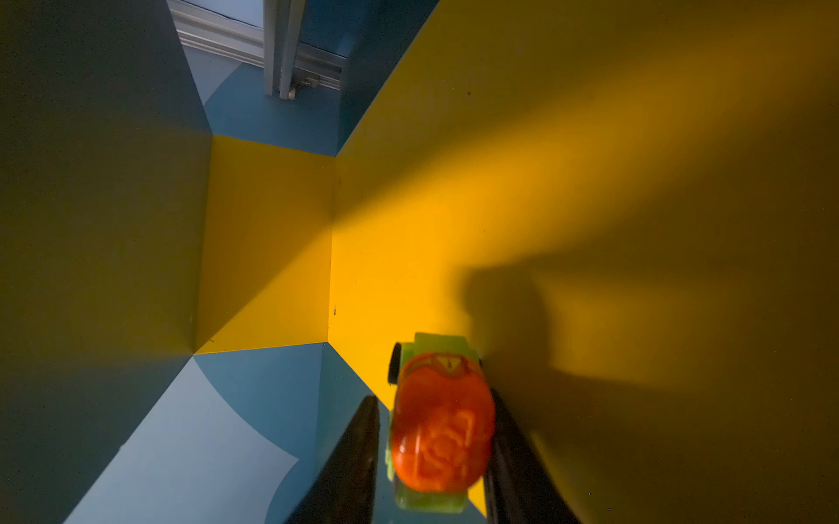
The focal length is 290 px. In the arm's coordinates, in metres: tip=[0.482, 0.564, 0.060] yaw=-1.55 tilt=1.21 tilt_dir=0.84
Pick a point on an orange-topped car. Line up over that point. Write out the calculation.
Orange-topped car: at (442, 435)
Where the gripper would land: (477, 399)
Offset right in the image ≈ 0.027 m (measured in the arm's xy plane; from this camera angle, the point appears left of the landing spot)
Offset up in the image ≈ 0.002 m
Image right, in the arm's axes = (cos(yaw), sin(yaw)) = (cos(-1.55), sin(-1.55)) = (0.021, -1.000)
Image up, in the arm's axes = (-sin(yaw), cos(yaw)) = (1.000, 0.021)
Move = offset right * image right + offset up * image up = 0.027 * (0.021, -1.000) + 0.002 * (1.000, 0.021) = (0.003, -0.027) m
Target = tip + move = (0.482, 0.564) + (0.003, -0.027) = (0.485, 0.537) m
Length of the move = sqrt(0.003^2 + (-0.027)^2) = 0.027 m
Lined up before moving (within 0.02 m)? 0.027 >= 0.02, so no
